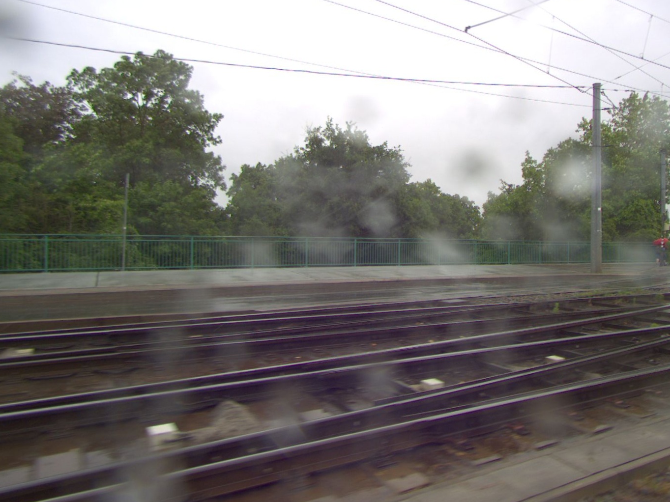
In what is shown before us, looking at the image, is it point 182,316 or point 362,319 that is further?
point 182,316

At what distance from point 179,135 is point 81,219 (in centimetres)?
956

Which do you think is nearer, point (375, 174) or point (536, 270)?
point (536, 270)

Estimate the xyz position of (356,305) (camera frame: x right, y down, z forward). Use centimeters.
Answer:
(43, 103, 945)

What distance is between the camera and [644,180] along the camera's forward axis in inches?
1451

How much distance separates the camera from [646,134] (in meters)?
40.2

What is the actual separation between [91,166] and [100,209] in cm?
404

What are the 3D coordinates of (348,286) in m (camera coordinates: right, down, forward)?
(0.42, 1.03, 14.67)

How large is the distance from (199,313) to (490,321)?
498 centimetres

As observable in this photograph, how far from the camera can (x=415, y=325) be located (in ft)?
24.2

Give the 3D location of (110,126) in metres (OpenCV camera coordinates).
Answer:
(-15.01, -8.02, 33.39)

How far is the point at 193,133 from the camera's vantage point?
35.3 metres

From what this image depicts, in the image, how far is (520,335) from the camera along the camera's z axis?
7.01 meters

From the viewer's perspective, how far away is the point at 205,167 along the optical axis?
111 feet

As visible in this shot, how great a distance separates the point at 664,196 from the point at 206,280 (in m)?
38.1

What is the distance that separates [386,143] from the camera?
52090mm

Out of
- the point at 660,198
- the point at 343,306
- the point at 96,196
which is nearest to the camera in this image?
the point at 343,306

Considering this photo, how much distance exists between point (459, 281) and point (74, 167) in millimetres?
22958

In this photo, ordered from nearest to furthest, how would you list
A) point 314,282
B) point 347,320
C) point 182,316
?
point 347,320 < point 182,316 < point 314,282

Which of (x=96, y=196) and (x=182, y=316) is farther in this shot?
(x=96, y=196)

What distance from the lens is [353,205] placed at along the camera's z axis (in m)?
43.8

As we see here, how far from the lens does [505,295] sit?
37.1 ft

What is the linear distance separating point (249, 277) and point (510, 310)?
939 centimetres
